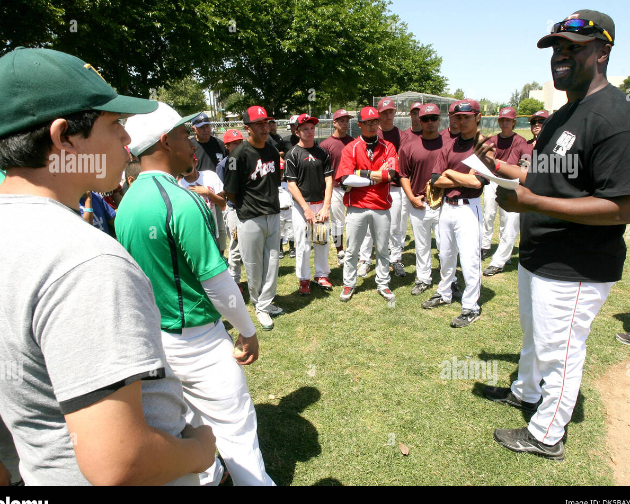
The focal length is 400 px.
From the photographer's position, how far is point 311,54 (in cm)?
2543

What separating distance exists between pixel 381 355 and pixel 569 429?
1.76 m

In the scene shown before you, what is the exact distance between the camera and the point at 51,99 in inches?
39.6

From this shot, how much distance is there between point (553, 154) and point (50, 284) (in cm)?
278

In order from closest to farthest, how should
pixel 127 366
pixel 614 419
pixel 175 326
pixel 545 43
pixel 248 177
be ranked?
1. pixel 127 366
2. pixel 175 326
3. pixel 545 43
4. pixel 614 419
5. pixel 248 177

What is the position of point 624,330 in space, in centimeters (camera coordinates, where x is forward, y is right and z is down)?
(476, 369, 93)

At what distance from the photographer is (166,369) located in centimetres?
133

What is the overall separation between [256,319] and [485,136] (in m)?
3.68

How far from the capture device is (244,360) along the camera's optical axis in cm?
227

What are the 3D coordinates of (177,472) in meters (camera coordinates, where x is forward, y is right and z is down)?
(1.14, -0.40, 0.64)

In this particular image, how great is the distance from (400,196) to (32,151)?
689 centimetres

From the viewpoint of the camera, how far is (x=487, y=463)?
2842mm

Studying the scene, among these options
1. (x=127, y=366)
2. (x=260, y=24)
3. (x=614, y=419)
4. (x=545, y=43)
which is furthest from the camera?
(x=260, y=24)

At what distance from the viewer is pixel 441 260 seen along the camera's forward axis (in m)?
5.59

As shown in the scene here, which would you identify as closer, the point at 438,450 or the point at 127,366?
the point at 127,366

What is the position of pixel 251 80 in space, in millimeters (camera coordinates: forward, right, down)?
(29233, -4646, -12514)

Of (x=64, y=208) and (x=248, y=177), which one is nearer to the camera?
(x=64, y=208)

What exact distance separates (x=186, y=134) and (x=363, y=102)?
5159 centimetres

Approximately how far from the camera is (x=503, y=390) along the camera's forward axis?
11.7ft

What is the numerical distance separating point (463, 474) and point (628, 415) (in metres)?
1.69

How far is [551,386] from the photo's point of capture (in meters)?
2.73

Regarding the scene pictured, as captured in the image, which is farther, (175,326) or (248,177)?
(248,177)
